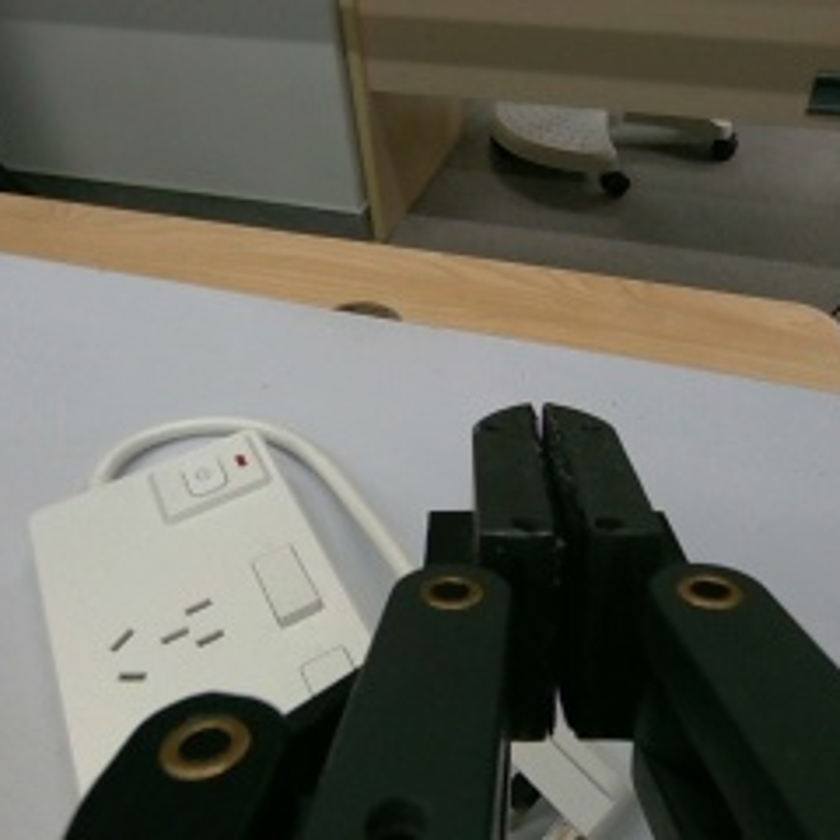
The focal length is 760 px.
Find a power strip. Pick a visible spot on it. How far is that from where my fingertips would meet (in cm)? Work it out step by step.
Where the fingertips would meet: pixel (531, 464), depth ≈ 11.2 cm
Power strip: pixel (190, 589), depth ≈ 23.8 cm
Forward = object depth − fingertip depth = 23.8 − 11.2 = 12.6 cm
Right of the fingertips ≈ -9.7 cm
Down from the fingertips ≈ 4.7 cm
Total distance = √(forward² + right² + down²) = √(12.6² + (-9.7)² + 4.7²) = 16.6 cm
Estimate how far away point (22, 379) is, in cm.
35.7
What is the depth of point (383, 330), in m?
0.376
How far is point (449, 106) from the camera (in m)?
1.815
